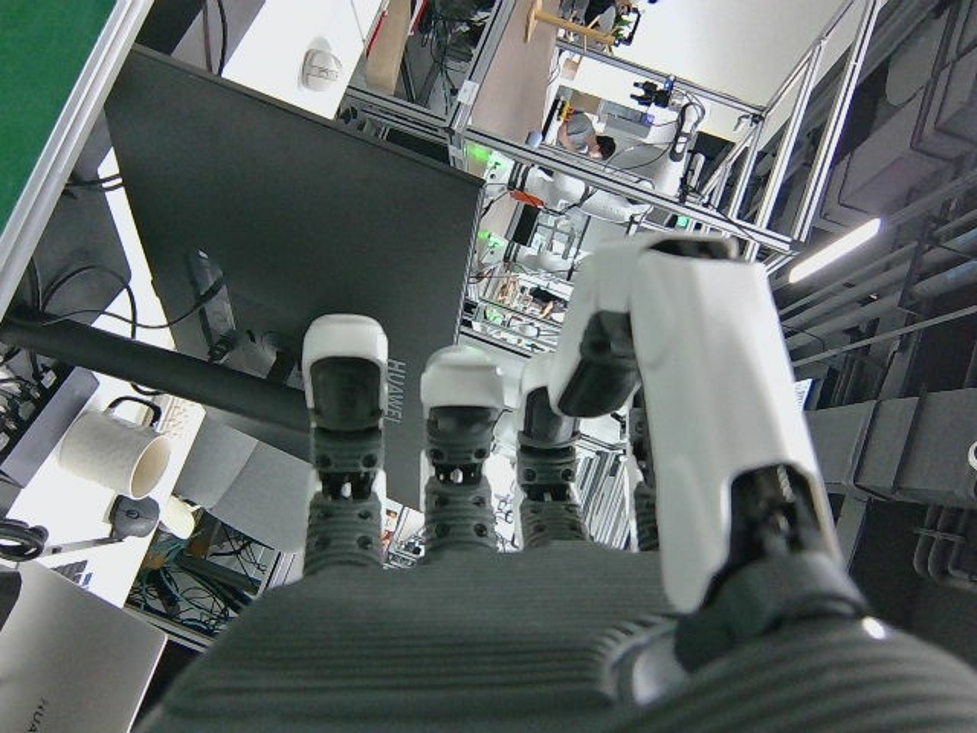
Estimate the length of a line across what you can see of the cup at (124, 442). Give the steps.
True size ≈ 11.7 cm
Edges: (75, 420), (167, 462)
Apparent size = √((167 - 75)² + (462 - 420)²) = 101 px
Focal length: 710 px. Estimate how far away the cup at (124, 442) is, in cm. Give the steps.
Depth = focal length × true size / apparent size = 710 × 11.7 / 101 = 82.2 cm
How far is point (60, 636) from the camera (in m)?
0.77
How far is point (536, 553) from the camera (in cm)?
13.1
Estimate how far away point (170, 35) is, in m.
0.67
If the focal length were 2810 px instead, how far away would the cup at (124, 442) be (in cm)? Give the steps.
Depth = focal length × true size / apparent size = 2810 × 11.7 / 101 = 325.5 cm
